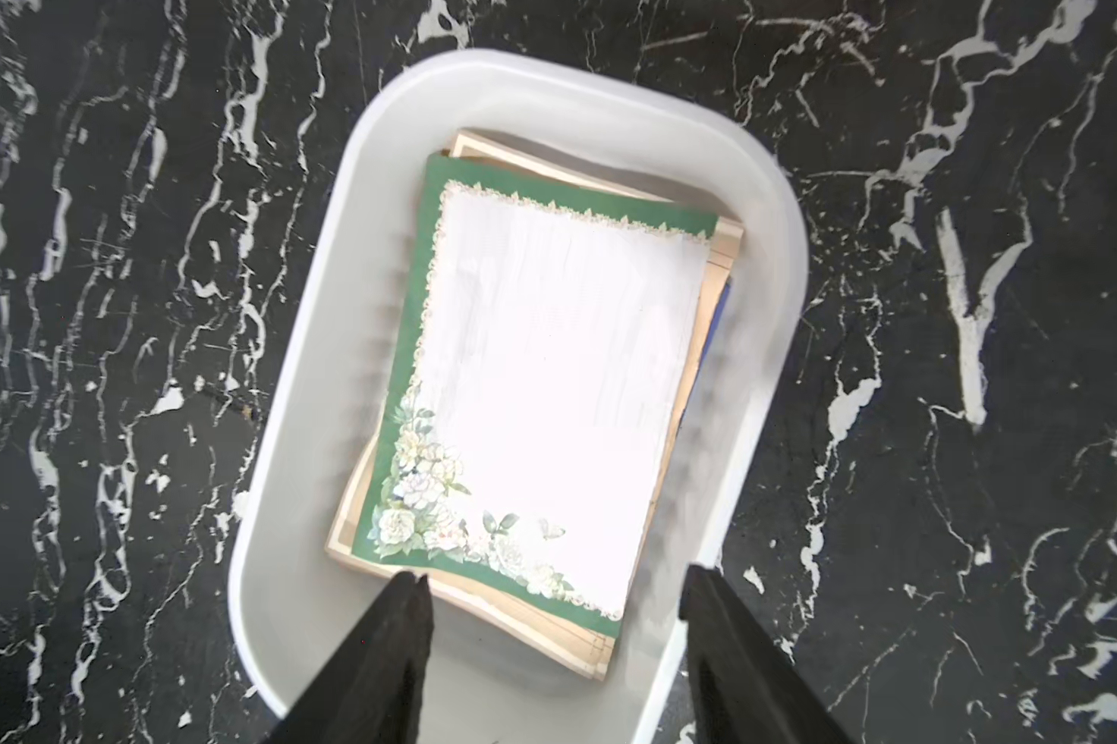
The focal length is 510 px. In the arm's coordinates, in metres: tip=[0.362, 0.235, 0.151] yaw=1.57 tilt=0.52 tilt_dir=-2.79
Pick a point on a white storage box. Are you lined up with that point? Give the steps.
White storage box: pixel (333, 399)
Where the gripper would land: (616, 448)
Error right in the image ≈ -0.114 m
Error up in the image ≈ 0.018 m
Image right, in the arm's axes = (cos(yaw), sin(yaw)) = (cos(1.57), sin(1.57)) = (0.001, 1.000)
Image up, in the arm's axes = (-sin(yaw), cos(yaw)) = (-1.000, 0.001)
Move = error right × image right + error up × image up = -0.114 × (0.001, 1.000) + 0.018 × (-1.000, 0.001) = (-0.018, -0.114) m
New position = tip + move = (0.362, 0.235) + (-0.018, -0.114) = (0.344, 0.121) m
Distance to move = √((-0.018)² + (-0.114)²) = 0.115 m
Lined up (within 0.02 m)? 0.115 ≥ 0.02, so no
